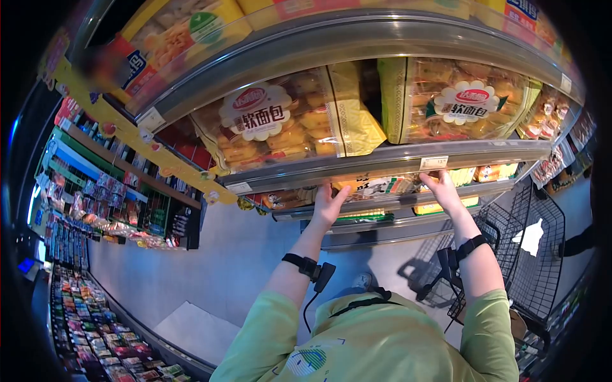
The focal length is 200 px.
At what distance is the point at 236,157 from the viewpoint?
0.384 metres

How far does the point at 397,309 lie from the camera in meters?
0.346

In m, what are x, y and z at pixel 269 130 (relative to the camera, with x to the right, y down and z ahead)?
(-0.064, -0.106, 0.314)

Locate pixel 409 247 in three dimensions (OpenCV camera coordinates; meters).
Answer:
(0.781, 0.413, 1.320)

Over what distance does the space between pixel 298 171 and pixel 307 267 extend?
0.653ft

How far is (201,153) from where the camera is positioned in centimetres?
41.6

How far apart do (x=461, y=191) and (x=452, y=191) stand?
0.308 m

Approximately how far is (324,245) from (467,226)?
121.7 cm

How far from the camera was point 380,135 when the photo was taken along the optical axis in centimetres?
34.2

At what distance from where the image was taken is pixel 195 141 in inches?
15.16

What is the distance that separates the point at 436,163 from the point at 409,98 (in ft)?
0.582

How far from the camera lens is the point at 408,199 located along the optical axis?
57.3 centimetres

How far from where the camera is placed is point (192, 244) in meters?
1.862

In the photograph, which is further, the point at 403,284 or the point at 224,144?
the point at 403,284

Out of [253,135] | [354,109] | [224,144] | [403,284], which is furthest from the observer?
[403,284]

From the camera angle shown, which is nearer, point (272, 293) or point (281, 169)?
point (272, 293)

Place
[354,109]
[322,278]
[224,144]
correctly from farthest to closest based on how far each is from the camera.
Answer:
[322,278] → [224,144] → [354,109]

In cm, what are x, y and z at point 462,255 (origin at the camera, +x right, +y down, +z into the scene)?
(30.3, 12.1, 28.2)

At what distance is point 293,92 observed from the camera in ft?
0.891

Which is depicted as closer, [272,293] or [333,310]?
[272,293]

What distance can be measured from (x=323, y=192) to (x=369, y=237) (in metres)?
1.025

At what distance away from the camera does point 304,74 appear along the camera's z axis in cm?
24.1

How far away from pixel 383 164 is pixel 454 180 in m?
0.346
